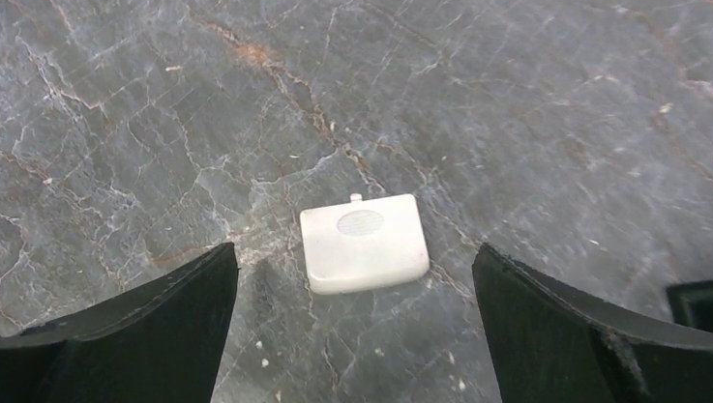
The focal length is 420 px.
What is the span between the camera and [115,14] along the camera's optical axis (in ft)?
0.648

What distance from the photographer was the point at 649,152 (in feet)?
0.603

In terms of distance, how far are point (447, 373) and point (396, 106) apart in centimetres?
11.4

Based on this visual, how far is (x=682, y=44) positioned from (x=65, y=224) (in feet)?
0.953

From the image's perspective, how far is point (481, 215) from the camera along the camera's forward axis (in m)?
0.177

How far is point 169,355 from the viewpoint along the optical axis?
0.311ft

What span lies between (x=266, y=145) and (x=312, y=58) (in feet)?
0.153

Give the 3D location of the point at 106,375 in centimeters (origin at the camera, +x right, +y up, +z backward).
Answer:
(-4.3, -3.0, -7.2)

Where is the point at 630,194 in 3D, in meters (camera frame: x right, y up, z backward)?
(0.119, 0.003, -0.179)

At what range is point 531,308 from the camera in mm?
99

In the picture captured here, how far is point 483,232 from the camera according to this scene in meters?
0.175

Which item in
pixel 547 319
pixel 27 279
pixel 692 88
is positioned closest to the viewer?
pixel 547 319

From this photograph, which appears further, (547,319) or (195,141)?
(195,141)

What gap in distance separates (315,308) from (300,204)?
0.044 m

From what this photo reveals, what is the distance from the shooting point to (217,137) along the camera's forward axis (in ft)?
0.604

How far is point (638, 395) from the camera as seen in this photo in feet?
0.201

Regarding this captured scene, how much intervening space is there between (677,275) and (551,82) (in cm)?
9.8

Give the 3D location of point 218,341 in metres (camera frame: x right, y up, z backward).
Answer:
(-0.042, -0.043, -0.128)

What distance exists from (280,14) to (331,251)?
11.6 centimetres

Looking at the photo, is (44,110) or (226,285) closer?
(226,285)

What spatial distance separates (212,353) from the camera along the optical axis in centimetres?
12.3

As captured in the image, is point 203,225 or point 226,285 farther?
point 203,225

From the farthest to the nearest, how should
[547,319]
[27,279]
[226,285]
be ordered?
[27,279], [226,285], [547,319]
